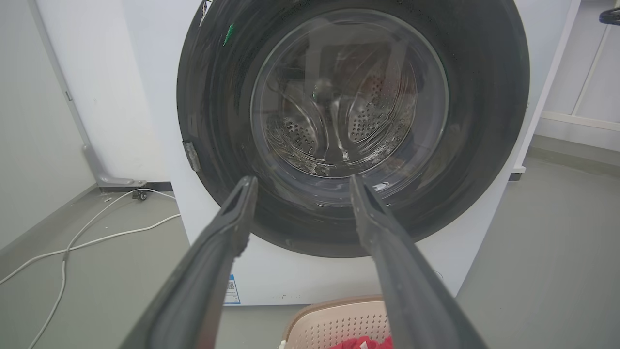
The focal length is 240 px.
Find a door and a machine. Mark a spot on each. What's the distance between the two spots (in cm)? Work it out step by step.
Door: pixel (465, 97), depth ≈ 33.6 cm
Machine: pixel (155, 97), depth ≈ 35.0 cm
Gap across the image ≈ 45.5 cm
Depth gap = 35.0 - 33.6 = 1.4 cm
Total distance = sqrt(gap across the image^2 + depth gap^2) = sqrt(45.5^2 + 1.4^2) = 45.5 cm
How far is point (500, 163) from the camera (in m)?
0.36
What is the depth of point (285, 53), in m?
0.34
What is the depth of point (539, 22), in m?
0.31
